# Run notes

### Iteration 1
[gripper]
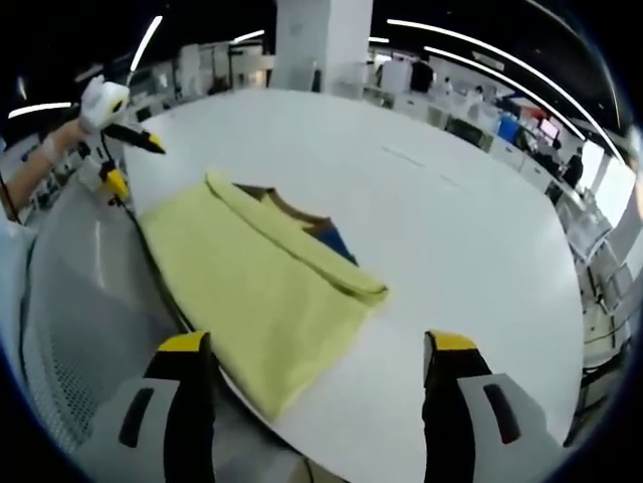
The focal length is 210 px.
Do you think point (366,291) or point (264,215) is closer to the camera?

point (366,291)


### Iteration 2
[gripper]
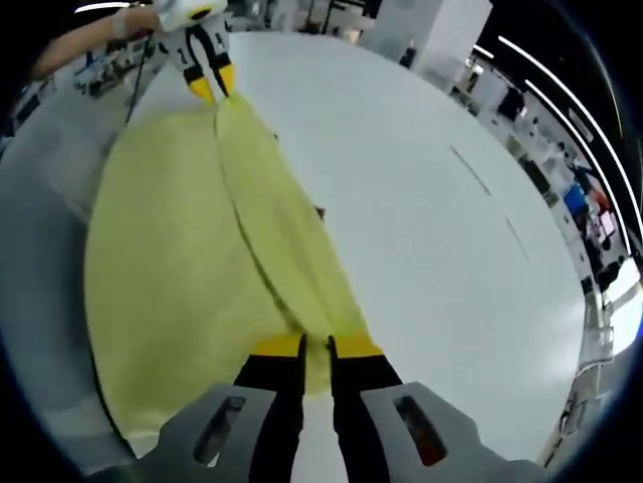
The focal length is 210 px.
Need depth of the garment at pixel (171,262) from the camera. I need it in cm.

approx. 13.0 centimeters

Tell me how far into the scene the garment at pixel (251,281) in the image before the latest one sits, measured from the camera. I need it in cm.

approx. 22.5 centimeters


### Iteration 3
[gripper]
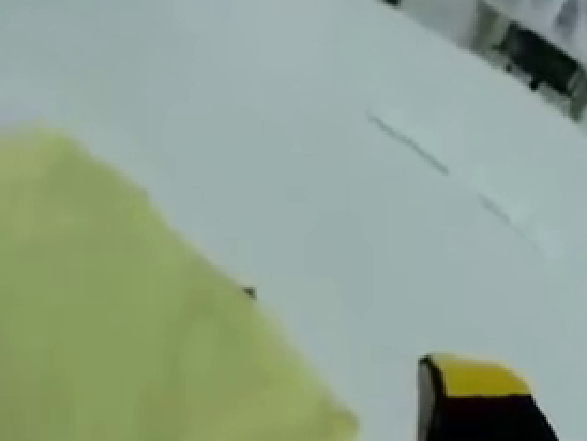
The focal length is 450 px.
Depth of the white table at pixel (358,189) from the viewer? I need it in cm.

approx. 46.5 centimeters

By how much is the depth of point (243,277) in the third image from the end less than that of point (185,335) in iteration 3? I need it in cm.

5.4 centimeters

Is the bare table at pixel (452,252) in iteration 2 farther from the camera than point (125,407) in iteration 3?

no

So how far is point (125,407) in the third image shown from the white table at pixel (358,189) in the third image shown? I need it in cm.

approx. 31.3 centimeters

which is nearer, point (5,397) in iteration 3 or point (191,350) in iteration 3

point (5,397) in iteration 3

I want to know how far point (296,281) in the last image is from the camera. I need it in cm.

approx. 35.5 centimeters

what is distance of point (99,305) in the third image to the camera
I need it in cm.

approx. 27.6 centimeters

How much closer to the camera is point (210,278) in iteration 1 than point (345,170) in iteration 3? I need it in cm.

26.2 centimeters

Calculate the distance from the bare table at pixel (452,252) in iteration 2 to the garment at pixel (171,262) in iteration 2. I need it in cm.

approx. 26.3 centimeters

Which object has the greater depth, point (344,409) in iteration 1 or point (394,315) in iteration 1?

point (394,315) in iteration 1

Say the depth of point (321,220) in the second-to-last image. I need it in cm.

approx. 17.3 centimeters

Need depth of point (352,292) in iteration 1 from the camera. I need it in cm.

approx. 22.5 centimeters

